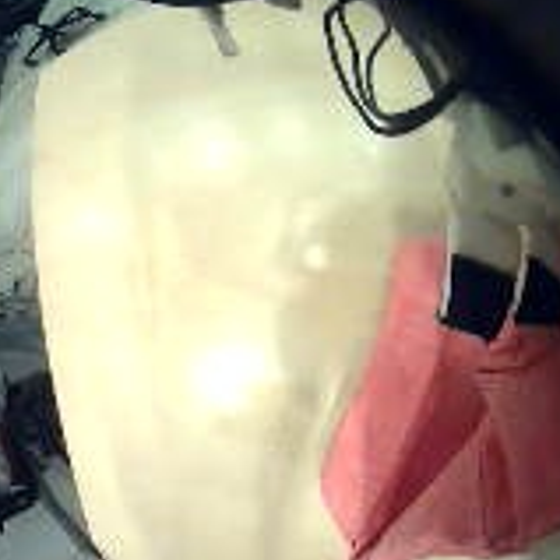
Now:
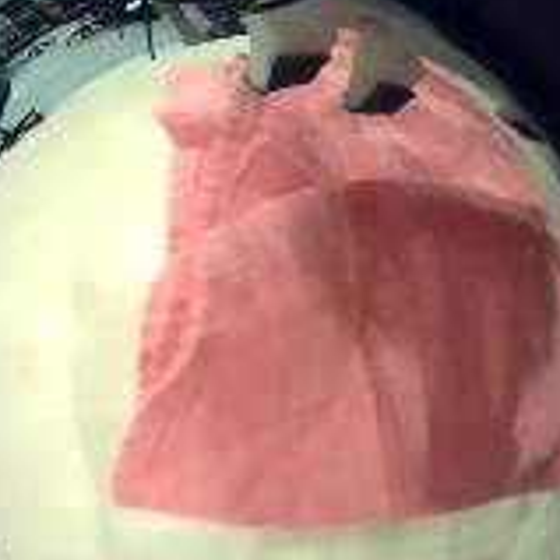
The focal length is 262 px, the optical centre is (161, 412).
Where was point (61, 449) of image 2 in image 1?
[225, 402]
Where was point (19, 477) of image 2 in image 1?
[148, 419]
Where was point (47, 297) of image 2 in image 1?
[227, 209]
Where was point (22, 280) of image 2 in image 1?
[176, 175]
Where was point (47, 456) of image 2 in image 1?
[201, 405]
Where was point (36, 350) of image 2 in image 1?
[204, 276]
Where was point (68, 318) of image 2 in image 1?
[265, 247]
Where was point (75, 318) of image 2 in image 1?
[277, 251]
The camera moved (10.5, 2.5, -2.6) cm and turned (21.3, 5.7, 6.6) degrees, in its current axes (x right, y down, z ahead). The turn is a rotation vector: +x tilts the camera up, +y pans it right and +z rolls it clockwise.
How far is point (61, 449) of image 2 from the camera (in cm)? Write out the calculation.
Match in image 1: (225, 402)
Lens distortion: small
With the camera's turn undone = (225, 402) rotated by (-21.3, -5.7, -6.6) degrees = (204, 496)
Parallax in x = 204 - 61 = 143 px
Pixels from centre = 204 - 161 = 43 px
Depth = (focal length × move right - pixels from centre × move ahead) / parallax = (262 × 10.5 - 43 × (-2.6)) / 143 = (2751 - (-111.8)) / 143 = 2862.8 / 143 = 20.0 cm
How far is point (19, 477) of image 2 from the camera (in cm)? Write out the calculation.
Match in image 1: (148, 419)
Lens distortion: too large to triangulate
Depth ≈ 22.2 cm
